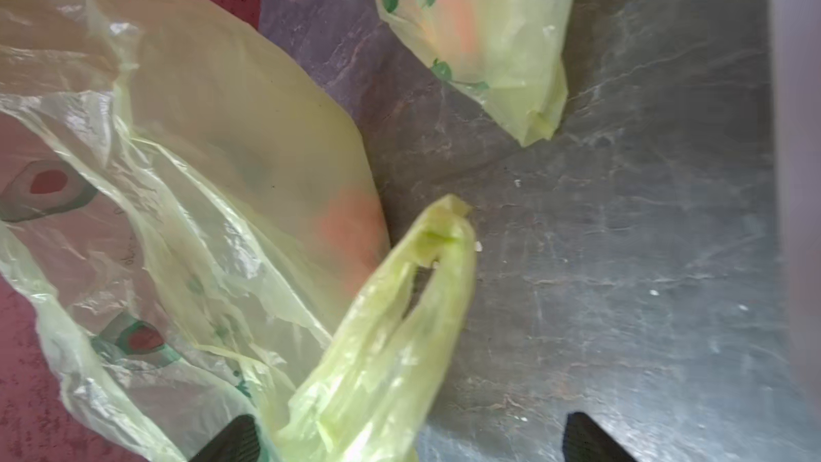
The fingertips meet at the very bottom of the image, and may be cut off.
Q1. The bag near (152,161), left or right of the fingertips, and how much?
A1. Left: 13.4 cm.

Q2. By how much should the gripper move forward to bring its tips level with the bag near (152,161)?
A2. Approx. 11.5 cm.

